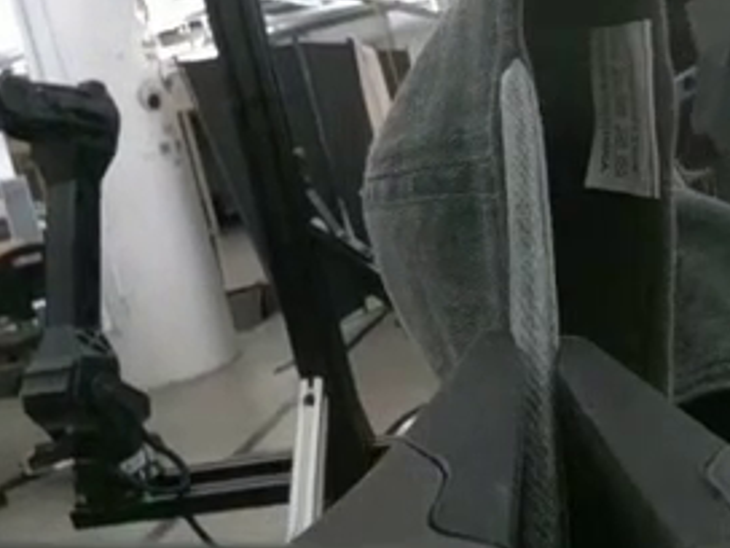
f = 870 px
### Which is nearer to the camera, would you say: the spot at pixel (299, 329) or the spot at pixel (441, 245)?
spot at pixel (441, 245)

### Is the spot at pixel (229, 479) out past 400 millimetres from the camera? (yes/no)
yes

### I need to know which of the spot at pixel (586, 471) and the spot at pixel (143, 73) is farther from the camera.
spot at pixel (143, 73)

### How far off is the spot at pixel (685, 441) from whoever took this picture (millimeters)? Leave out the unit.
73

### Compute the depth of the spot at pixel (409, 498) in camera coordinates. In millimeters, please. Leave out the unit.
66

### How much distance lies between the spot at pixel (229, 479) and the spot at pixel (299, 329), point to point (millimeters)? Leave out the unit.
181

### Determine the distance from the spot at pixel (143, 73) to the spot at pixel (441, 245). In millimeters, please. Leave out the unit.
4415

